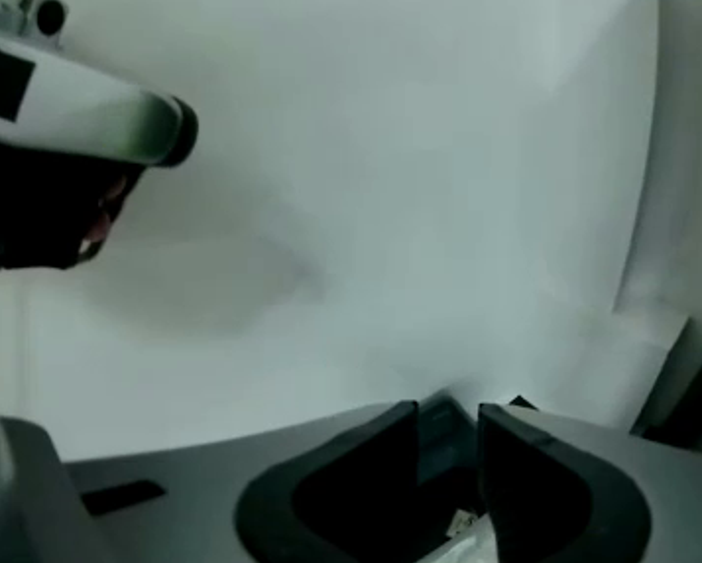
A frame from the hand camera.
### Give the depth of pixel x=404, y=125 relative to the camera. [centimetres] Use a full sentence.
The camera sees pixel x=404, y=125 at a depth of 27.0 cm.

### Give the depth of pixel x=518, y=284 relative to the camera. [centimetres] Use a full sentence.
The camera sees pixel x=518, y=284 at a depth of 43.4 cm.

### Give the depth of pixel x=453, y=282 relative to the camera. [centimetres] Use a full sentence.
The camera sees pixel x=453, y=282 at a depth of 37.8 cm.

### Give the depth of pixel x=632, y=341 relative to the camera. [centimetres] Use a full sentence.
The camera sees pixel x=632, y=341 at a depth of 30.2 cm.

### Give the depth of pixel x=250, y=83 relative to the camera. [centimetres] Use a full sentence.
The camera sees pixel x=250, y=83 at a depth of 21.3 cm.

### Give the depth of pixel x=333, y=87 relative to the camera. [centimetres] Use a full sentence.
The camera sees pixel x=333, y=87 at a depth of 23.4 cm.

